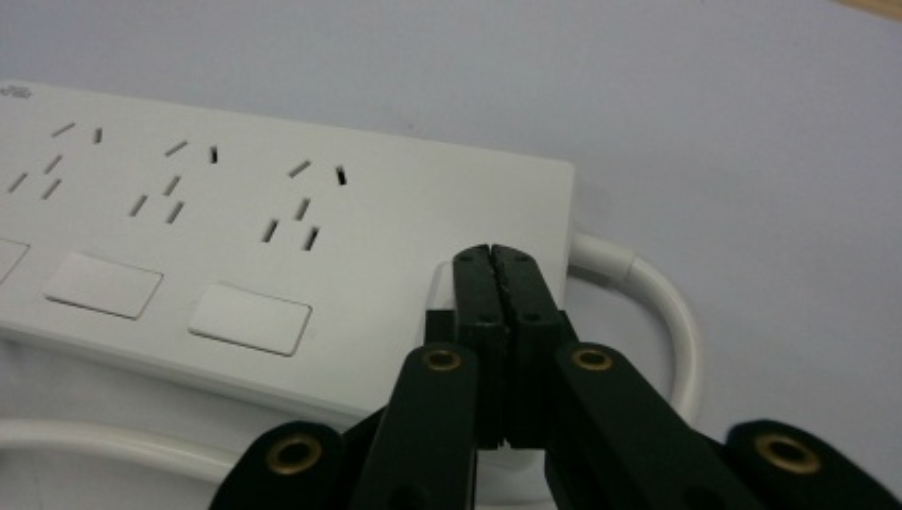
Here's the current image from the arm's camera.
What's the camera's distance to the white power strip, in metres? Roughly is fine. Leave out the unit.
0.12
